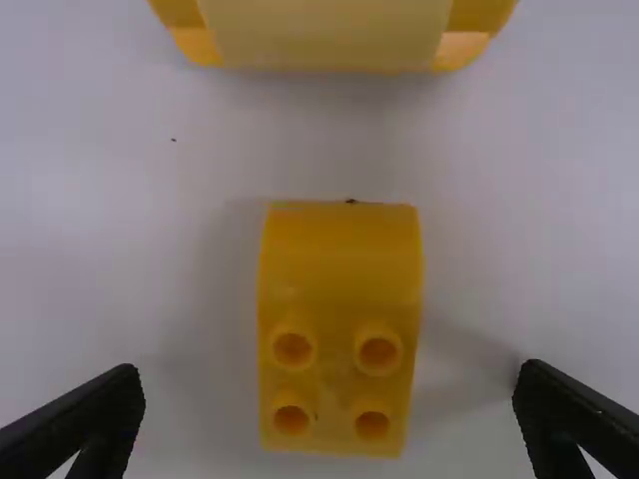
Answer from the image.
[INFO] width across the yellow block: 3.1 centimeters
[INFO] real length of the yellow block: 5.5 centimeters
